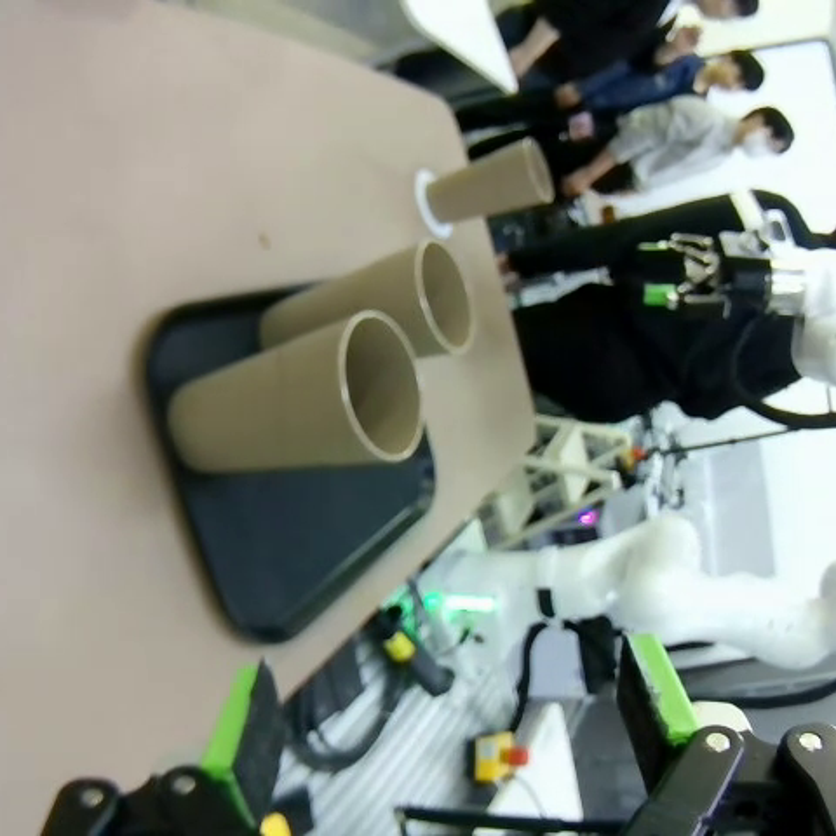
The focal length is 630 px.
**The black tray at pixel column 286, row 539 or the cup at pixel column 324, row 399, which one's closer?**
cup

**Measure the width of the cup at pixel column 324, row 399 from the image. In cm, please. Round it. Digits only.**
8

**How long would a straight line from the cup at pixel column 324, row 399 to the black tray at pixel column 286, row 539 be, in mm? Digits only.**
203

